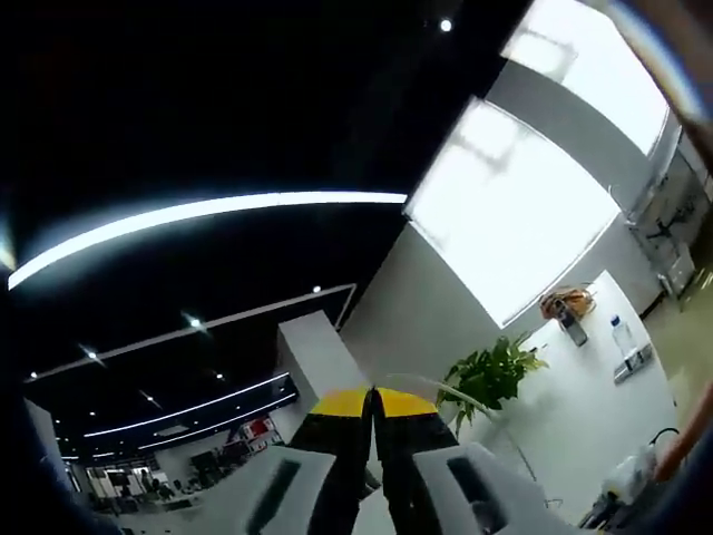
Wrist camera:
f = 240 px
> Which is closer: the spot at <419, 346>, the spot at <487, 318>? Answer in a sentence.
Pretty sure it's the spot at <487, 318>.
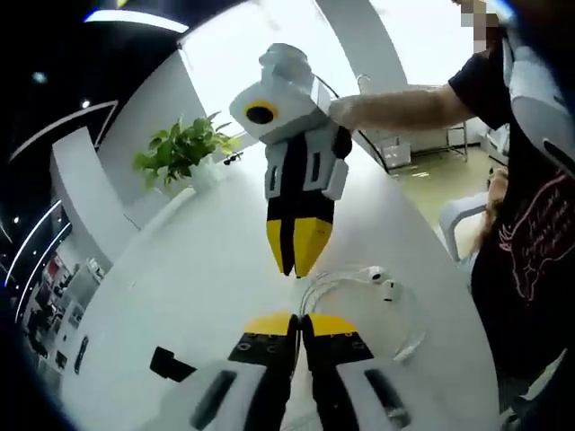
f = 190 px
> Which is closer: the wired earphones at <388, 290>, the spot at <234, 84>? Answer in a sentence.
Pretty sure it's the wired earphones at <388, 290>.
